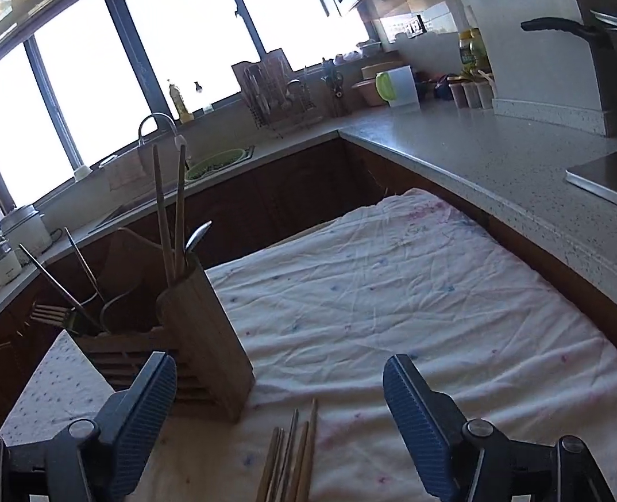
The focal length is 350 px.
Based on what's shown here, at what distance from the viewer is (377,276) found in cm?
42.4

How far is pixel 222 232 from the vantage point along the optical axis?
1.374 metres

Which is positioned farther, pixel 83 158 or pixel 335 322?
pixel 83 158

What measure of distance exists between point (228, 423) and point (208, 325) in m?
0.096

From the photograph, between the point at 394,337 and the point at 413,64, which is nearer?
the point at 394,337

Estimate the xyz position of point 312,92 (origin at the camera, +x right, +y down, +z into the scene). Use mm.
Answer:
(29, -747, 1562)

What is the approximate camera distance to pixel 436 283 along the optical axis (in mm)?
369

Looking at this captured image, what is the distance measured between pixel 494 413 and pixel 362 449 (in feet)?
0.331

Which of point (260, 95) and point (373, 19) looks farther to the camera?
point (373, 19)

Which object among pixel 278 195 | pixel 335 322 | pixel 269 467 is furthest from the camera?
pixel 278 195

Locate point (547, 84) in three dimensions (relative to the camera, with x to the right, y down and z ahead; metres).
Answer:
(0.482, -0.331, 0.527)

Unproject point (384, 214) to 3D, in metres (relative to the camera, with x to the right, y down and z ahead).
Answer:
(0.122, -0.058, 0.558)

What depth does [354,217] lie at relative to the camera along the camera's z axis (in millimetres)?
586

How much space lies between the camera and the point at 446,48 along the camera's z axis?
1.169 m

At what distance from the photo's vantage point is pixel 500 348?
0.850 ft

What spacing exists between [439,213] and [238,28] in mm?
1775

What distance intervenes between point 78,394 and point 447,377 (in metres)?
0.464

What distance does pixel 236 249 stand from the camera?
4.625 ft

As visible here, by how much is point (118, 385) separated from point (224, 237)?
1.100 metres

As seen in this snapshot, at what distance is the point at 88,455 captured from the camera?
2.27 inches

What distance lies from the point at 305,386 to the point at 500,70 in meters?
0.793

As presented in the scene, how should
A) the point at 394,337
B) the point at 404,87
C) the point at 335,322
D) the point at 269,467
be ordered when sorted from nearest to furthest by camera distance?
the point at 269,467 < the point at 394,337 < the point at 335,322 < the point at 404,87

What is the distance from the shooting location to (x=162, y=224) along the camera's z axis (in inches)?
9.72
